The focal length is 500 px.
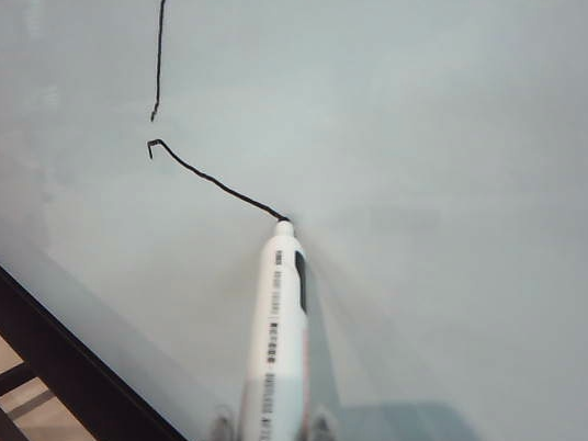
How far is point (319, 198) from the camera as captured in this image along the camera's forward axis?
178 millimetres

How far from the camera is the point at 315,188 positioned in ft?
0.583

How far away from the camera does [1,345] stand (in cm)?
40.5

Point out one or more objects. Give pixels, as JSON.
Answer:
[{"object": "glossy board", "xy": [487, 137]}, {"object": "pen", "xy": [275, 347]}]

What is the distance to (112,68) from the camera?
0.239 metres

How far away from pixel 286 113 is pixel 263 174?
28 mm

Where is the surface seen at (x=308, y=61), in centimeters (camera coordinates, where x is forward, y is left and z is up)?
(16.4, -0.5, 5.1)

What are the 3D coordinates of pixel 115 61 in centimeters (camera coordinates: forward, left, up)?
(23.6, 8.1, 7.3)

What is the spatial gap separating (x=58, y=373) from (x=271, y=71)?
0.317 m

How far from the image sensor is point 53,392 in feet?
1.232

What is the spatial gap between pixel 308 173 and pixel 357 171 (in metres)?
0.021

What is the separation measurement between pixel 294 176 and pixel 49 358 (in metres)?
0.309

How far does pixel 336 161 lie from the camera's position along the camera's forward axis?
0.168m

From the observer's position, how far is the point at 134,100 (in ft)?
0.774

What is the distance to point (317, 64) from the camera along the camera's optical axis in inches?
6.37
